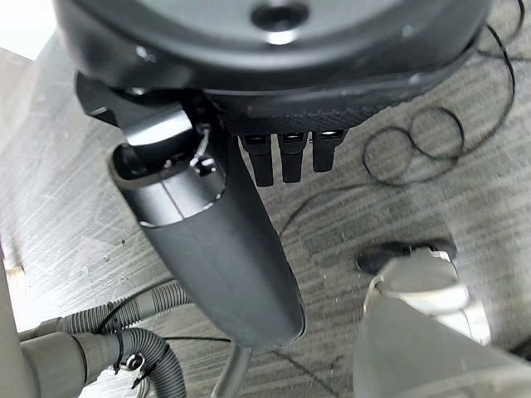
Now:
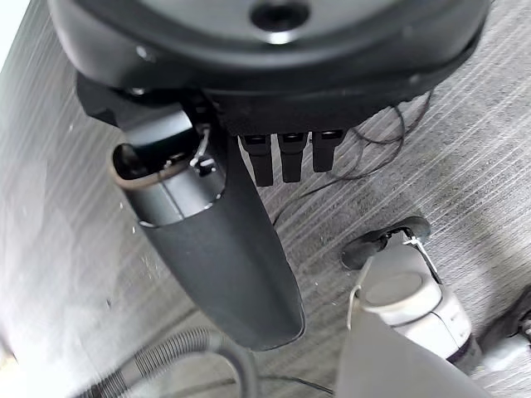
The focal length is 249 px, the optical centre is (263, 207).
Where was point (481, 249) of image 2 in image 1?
[501, 288]
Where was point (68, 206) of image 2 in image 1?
[107, 140]
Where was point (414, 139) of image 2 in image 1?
[468, 163]
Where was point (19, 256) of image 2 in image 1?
[50, 175]
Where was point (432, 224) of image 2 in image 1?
[459, 250]
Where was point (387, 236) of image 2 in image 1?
[411, 249]
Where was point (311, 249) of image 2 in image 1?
[329, 243]
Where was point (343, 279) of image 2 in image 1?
[353, 280]
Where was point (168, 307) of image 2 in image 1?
hidden
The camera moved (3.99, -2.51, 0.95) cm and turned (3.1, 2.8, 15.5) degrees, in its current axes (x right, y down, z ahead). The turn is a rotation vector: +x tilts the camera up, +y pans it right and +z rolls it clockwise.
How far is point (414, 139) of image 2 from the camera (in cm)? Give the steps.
In image 1: (468, 163)
Lens distortion: small
Without the rotation = (468, 163) rotated by (-3.1, -2.8, -15.5) degrees = (430, 129)
Parallax in x = 430 − 414 = 16 px
Pixels from centre = 430 − 263 = 167 px
Depth = (focal length × move right − pixels from centre × move ahead) / parallax = (249 × 3.99 − 167 × 0.95) / 16 = (993.51 − 158.65) / 16 = 834.86 / 16 = 52.2 cm
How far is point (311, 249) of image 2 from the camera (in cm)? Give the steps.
In image 1: (329, 243)
Lens distortion: small
Without the rotation = (329, 243) rotated by (-3.1, -2.8, -15.5) degrees = (326, 239)
Parallax in x = 326 − 311 = 15 px
Pixels from centre = 326 − 263 = 63 px
Depth = (focal length × move right − pixels from centre × move ahead) / parallax = (249 × 3.99 − 63 × 0.95) / 15 = (993.51 − 59.85) / 15 = 933.66 / 15 = 62.2 cm
